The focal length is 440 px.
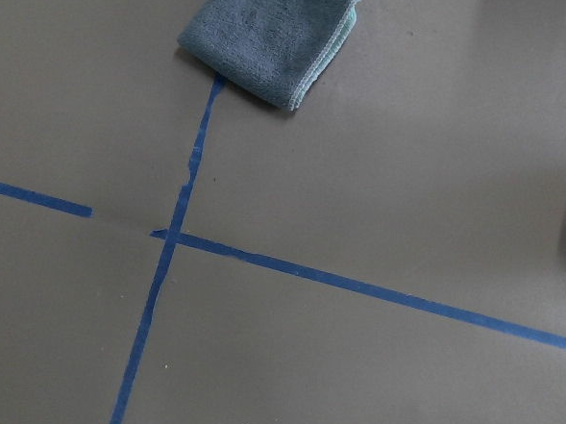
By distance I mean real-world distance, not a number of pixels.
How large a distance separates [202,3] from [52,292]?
286 millimetres

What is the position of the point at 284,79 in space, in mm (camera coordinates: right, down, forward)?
(2, -114, 379)

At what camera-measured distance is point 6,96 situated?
38.6 cm

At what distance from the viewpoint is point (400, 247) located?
39.4 centimetres

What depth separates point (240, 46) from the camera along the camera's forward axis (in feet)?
1.245

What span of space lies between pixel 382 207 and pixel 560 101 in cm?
19.4

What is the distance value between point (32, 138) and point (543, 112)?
458mm

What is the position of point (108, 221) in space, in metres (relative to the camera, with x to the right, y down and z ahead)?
(-0.151, 0.008, 0.385)

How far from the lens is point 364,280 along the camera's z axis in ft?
1.286

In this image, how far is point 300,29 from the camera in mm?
385

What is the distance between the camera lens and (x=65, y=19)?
1.283 feet

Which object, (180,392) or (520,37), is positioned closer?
(180,392)

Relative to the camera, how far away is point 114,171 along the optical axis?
387 millimetres

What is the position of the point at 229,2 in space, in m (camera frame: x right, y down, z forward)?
(-0.046, -0.179, 0.377)

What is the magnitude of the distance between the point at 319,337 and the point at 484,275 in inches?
6.19

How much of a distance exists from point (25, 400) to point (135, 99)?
0.895 feet

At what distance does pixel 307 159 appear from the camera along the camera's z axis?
1.295 ft

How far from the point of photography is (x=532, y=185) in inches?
15.84
